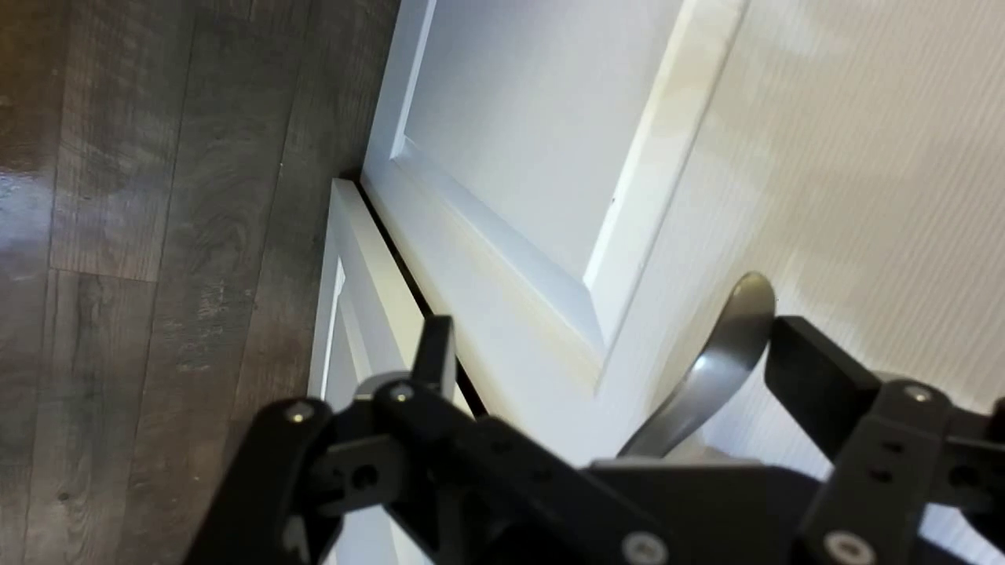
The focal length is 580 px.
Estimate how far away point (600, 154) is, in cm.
32.7
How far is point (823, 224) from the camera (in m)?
0.194
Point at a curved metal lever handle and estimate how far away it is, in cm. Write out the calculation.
Position in the image: (720, 369)
Opposite edges: (691, 366), (732, 394)
Apparent size = sqrt((732 - 691)^2 + (394 - 366)^2) = 50 px
Physical size: about 1.5 cm
Distance = focal length * physical size / apparent size = 580 * 1.5 / 50 = 17.4 cm
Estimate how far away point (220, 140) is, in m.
0.943
